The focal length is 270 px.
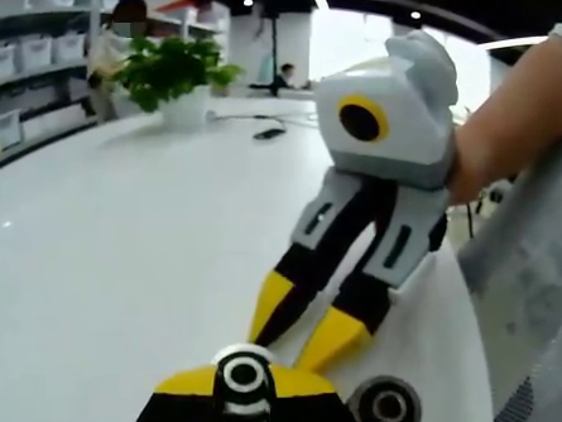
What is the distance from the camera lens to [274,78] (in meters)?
1.943

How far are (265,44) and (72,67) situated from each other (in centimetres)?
329.8

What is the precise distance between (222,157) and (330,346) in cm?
41.5

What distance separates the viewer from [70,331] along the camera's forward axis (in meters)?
0.129

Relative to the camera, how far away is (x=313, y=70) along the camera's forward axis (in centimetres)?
431.8

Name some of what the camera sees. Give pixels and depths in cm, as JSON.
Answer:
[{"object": "wheel", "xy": [245, 375], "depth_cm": 11.2}]

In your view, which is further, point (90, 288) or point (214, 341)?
point (90, 288)

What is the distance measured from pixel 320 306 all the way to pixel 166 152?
458mm

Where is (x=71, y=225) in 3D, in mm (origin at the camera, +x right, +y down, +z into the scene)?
(-248, 10, 249)

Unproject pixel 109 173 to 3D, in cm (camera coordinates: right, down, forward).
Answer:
(-29.8, -7.4, 40.1)

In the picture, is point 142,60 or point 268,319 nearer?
point 268,319

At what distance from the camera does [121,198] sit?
0.310 metres

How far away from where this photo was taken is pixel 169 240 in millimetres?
237

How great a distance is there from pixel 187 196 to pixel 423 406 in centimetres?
32.1

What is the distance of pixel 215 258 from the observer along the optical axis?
0.219m

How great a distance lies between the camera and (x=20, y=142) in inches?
52.19

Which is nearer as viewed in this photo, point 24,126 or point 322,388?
point 322,388

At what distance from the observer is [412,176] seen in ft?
0.425
